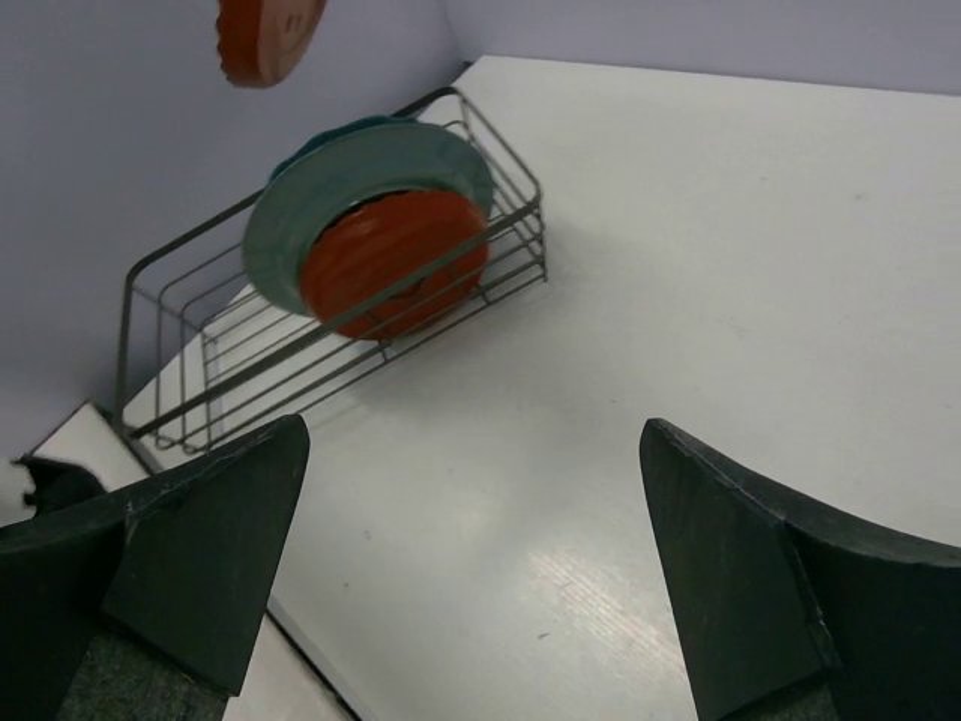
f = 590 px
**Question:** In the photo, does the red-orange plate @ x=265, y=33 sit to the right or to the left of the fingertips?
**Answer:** Left.

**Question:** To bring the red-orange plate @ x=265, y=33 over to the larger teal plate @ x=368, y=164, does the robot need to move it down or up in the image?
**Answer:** Down.

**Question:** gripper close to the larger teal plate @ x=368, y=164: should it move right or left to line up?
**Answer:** Left.

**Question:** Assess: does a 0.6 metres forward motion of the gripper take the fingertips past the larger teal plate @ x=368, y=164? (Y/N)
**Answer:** Y.

